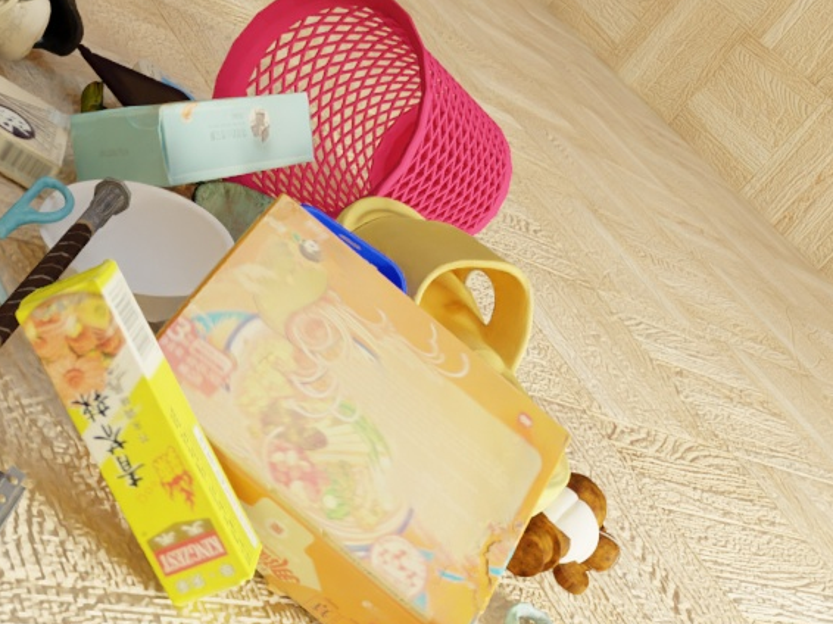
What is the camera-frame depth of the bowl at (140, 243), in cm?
74.9
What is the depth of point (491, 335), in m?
0.784
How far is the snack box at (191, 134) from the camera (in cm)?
88.7
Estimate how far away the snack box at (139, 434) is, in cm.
57.0
